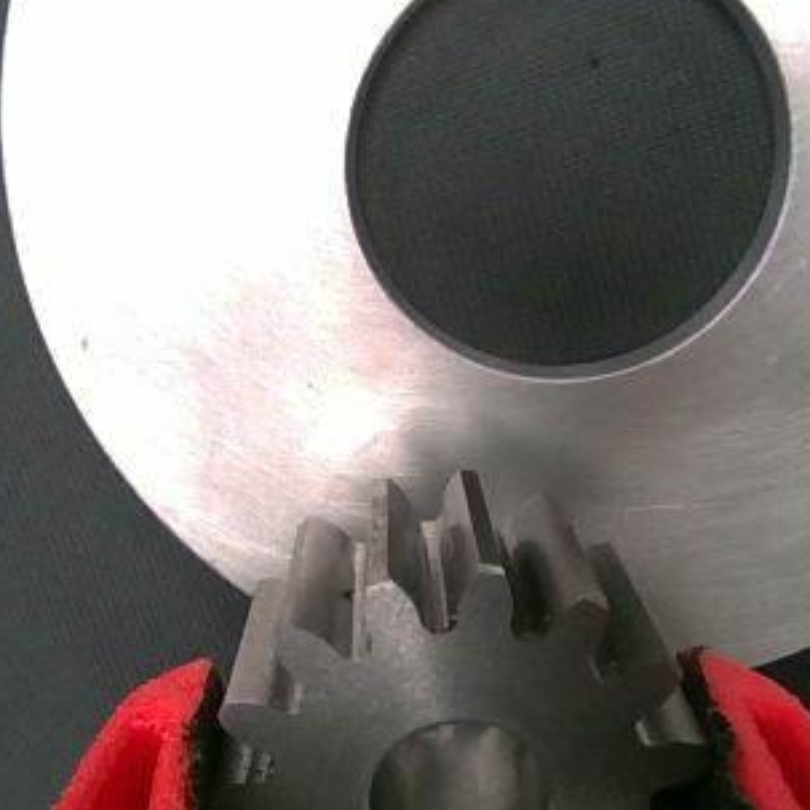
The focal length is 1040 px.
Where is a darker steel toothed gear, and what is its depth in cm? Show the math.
Location: (461, 723)
Endpoints: (228, 691), (699, 774)
Apparent size = √((699 - 228)² + (774 - 691)²) = 478 px
Actual size ≈ 3.9 cm
Distance from the camera = focal length × actual size / apparent size = 1040 × 3.9 / 478 = 8.5 cm
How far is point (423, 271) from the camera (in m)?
0.132
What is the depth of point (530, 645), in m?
0.083
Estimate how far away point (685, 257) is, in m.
0.128
